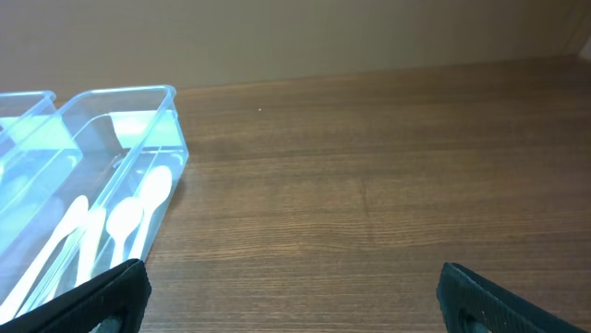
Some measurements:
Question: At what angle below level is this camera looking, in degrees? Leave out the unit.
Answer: 42

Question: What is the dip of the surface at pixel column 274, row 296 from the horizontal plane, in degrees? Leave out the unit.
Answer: 0

